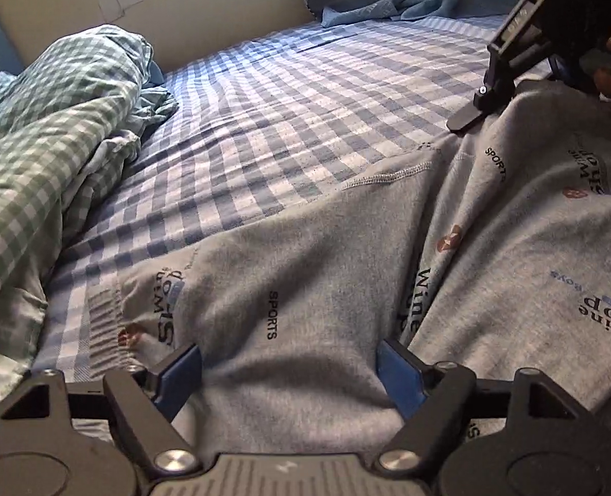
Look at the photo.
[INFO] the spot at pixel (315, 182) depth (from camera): 0.280 m
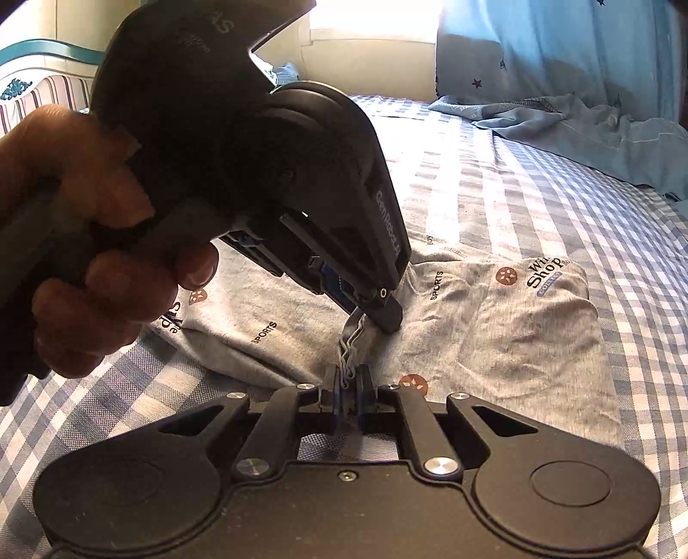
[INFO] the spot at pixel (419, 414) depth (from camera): 0.078 m
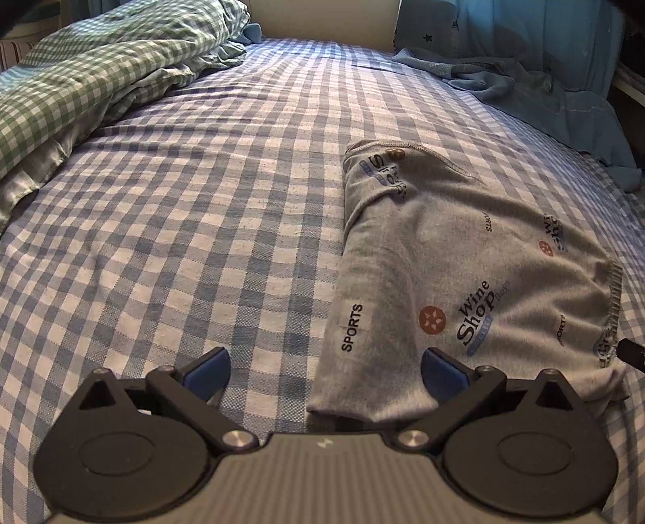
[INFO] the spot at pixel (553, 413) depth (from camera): 0.055 m
